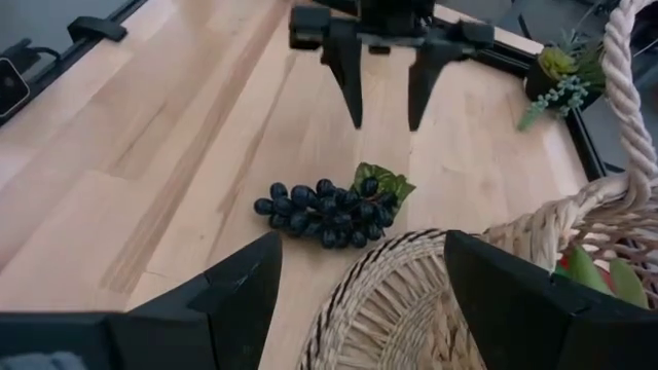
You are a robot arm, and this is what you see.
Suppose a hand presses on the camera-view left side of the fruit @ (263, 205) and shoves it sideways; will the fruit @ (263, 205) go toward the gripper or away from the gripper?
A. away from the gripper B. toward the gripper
B. toward the gripper

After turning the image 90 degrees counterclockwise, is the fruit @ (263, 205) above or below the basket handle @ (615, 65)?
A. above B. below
B. below

